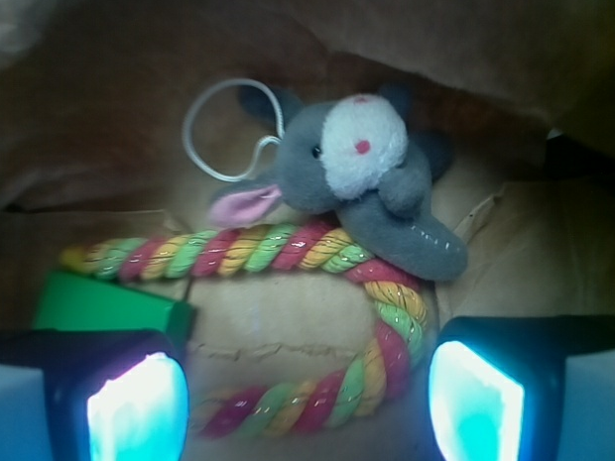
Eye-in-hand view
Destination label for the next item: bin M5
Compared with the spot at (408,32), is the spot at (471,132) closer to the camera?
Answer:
nope
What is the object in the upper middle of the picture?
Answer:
It is a gray stuffed toy animal with a white muzzle.
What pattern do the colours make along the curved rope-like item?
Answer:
They make spiralling diagonal stripes of pink, green and yellow.
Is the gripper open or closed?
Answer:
It is open.
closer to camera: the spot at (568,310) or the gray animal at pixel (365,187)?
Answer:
the gray animal at pixel (365,187)
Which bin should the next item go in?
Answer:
The next item should go in bin M5.
